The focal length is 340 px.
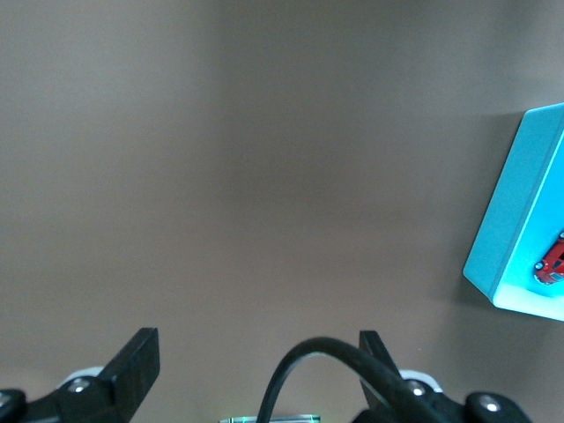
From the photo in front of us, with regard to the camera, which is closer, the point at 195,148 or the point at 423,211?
the point at 195,148

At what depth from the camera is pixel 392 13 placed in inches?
19.27

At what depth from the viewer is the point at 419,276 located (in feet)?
1.94

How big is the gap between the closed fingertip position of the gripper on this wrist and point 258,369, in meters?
0.51

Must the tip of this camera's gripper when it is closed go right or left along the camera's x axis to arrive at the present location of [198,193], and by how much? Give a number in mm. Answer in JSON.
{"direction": "left", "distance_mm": 124}

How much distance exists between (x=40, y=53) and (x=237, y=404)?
0.66 m

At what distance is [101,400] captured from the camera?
101 mm

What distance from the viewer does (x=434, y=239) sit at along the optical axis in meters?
0.58

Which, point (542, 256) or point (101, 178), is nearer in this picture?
point (101, 178)

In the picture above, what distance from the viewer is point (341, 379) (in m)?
0.63

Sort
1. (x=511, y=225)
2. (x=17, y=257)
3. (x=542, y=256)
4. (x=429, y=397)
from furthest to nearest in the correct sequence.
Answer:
(x=542, y=256)
(x=17, y=257)
(x=511, y=225)
(x=429, y=397)

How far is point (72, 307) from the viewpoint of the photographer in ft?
1.87

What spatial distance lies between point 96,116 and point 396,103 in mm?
450

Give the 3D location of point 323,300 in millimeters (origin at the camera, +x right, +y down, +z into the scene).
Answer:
(69, 153, 591)

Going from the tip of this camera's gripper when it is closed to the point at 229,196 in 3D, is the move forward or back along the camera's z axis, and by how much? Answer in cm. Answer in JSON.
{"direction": "forward", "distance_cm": 37.6}

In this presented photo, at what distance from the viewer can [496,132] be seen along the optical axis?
0.54m

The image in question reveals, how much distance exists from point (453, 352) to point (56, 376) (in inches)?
28.43

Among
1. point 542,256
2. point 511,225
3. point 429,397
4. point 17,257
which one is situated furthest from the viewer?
point 542,256

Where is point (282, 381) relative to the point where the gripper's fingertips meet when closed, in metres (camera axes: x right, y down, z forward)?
(0.009, 0.080, 0.117)

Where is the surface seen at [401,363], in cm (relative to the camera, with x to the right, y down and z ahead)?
(21.8, 28.1, 63.0)

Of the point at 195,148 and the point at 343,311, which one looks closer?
the point at 195,148

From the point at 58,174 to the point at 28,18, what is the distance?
21.6cm

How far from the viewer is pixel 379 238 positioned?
57.0cm

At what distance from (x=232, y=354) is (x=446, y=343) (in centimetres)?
39.4

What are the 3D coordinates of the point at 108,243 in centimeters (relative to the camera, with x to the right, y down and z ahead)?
(-28.4, 5.0, 54.8)

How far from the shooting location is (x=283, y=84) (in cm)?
50.4

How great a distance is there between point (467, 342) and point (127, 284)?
2.032 ft
